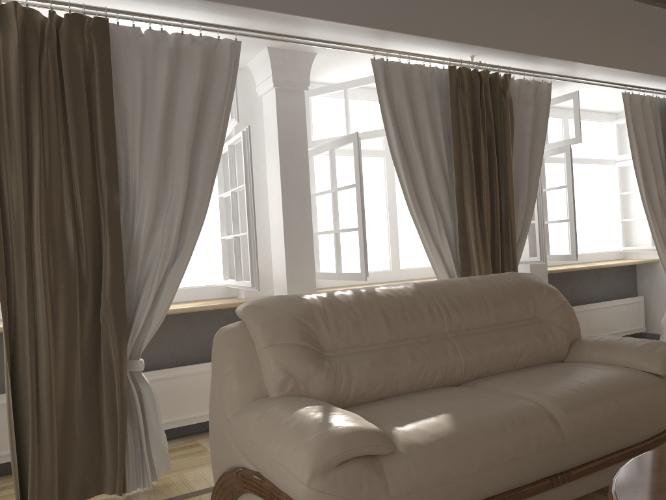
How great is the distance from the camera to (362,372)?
2308 mm

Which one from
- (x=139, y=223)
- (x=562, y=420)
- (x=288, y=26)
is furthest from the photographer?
(x=288, y=26)

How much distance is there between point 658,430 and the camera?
2.40 meters

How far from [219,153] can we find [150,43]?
612 millimetres

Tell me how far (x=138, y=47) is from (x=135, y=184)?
655 millimetres

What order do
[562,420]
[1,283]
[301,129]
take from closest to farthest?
1. [562,420]
2. [1,283]
3. [301,129]

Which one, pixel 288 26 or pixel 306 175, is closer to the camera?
pixel 288 26

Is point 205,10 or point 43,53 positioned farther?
point 205,10

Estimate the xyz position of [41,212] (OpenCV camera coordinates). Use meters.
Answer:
(-1.23, -0.16, 2.44)

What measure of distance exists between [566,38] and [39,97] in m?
3.38

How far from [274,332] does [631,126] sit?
3.79 metres

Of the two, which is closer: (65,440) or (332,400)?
(332,400)

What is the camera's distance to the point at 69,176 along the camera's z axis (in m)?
2.55

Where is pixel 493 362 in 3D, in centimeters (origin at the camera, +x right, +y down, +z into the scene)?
(74, 52, 266)

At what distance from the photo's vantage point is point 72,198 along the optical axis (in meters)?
2.55

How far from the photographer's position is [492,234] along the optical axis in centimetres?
382

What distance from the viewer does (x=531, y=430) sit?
2.05 meters

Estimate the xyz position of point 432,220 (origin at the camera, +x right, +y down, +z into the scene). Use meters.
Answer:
(0.63, -0.19, 3.62)

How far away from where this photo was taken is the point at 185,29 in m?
3.08

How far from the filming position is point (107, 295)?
2.60m

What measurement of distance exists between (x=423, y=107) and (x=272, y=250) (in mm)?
1307

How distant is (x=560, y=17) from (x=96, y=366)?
3686 millimetres

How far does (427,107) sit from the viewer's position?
3.60 metres
